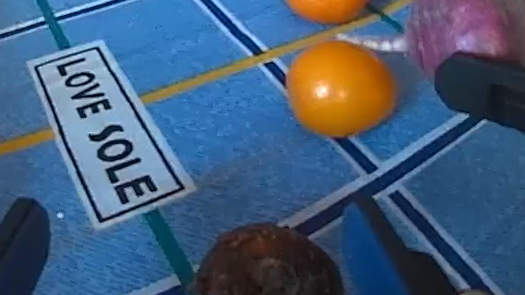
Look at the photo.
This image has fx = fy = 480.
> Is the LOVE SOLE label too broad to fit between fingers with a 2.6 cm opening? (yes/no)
Yes
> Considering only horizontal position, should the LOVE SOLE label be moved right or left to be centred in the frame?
Right
